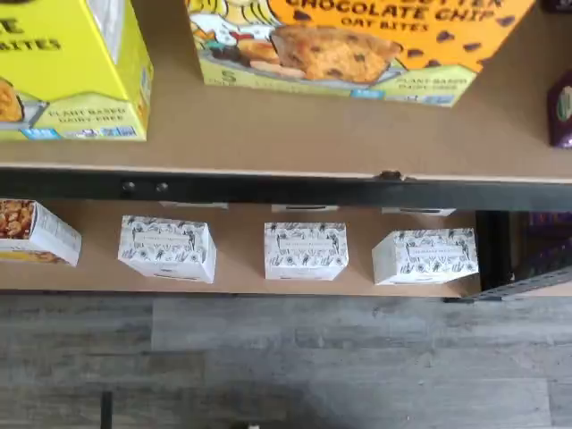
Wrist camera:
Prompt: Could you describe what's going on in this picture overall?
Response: It looks down at store-style shelving with packaged goods on brown shelves with a dark front rail. Bright yellow and orange snack boxes sit on the upper shelf, with white patterned boxes lined up below. A grey wood-look floor is visible at the bottom.

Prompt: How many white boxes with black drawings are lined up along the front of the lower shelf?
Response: Three.

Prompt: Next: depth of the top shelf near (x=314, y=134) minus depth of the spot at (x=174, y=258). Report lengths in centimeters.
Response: -43.1 cm

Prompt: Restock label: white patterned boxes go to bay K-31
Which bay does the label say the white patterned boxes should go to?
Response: Bay K-31.

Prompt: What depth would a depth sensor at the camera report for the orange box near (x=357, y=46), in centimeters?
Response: 27.0 cm

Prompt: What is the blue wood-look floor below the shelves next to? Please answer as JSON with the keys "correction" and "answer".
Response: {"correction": "The wood-look floor is grey, not blue.", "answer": "It is next to the lower shelf holding the white patterned boxes."}

